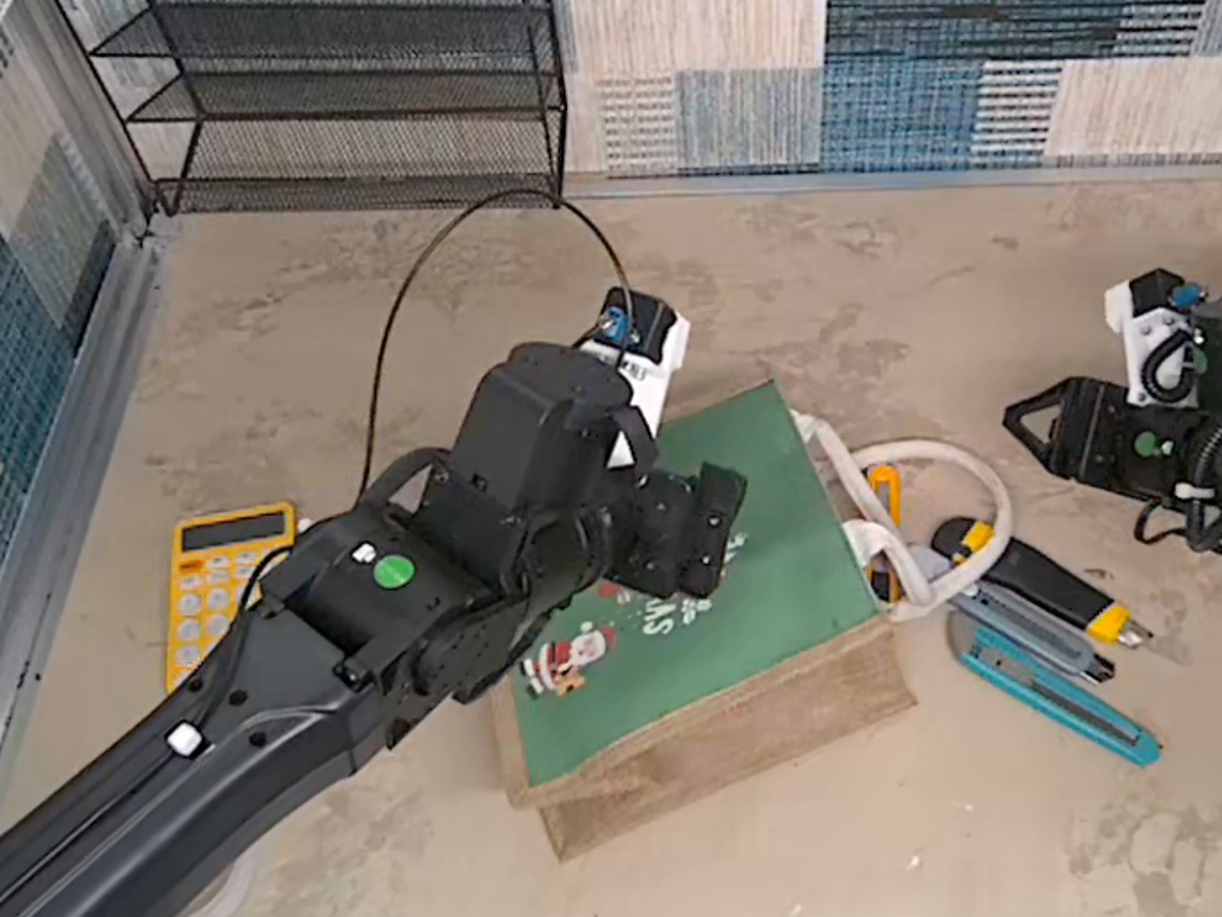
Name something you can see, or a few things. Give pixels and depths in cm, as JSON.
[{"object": "black wire mesh shelf", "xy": [275, 4], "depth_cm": 111.4}]
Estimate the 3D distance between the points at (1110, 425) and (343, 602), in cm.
51.3
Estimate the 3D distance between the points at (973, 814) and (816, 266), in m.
0.482
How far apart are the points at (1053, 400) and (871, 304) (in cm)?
27.8
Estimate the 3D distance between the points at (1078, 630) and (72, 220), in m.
0.898
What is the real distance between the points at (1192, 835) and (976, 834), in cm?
13.7
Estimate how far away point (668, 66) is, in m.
1.178
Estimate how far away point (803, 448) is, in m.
0.922
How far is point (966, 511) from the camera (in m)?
1.008
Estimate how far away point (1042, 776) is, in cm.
90.2
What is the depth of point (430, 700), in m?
0.531
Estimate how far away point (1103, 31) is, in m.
1.155
